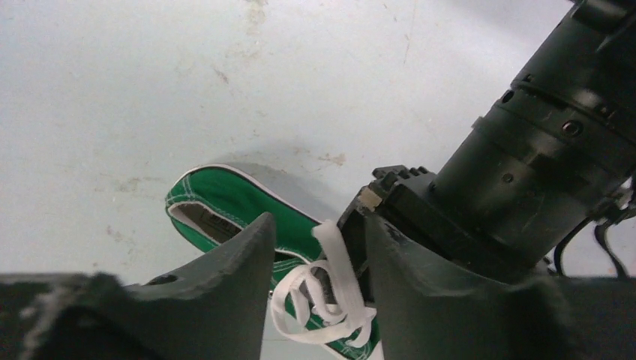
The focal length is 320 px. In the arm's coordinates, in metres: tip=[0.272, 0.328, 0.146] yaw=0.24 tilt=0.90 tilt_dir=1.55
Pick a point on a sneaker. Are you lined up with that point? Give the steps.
Sneaker: at (217, 199)
Where the gripper would land if it went straight down: (278, 199)
Offset right in the image ≈ -0.045 m
Offset up in the image ≈ 0.005 m
Image right, in the arm's axes = (cos(yaw), sin(yaw)) = (cos(0.24), sin(0.24)) = (0.971, 0.238)
Image up, in the arm's axes = (-sin(yaw), cos(yaw)) = (-0.238, 0.971)
Move = offset right × image right + offset up × image up = -0.045 × (0.971, 0.238) + 0.005 × (-0.238, 0.971) = (-0.045, -0.006) m
Target = tip + move = (0.272, 0.328) + (-0.045, -0.006) = (0.227, 0.322) m
Length of the move = √((-0.045)² + (-0.006)²) = 0.045 m
Lined up (within 0.02 m)? 0.045 ≥ 0.02, so no
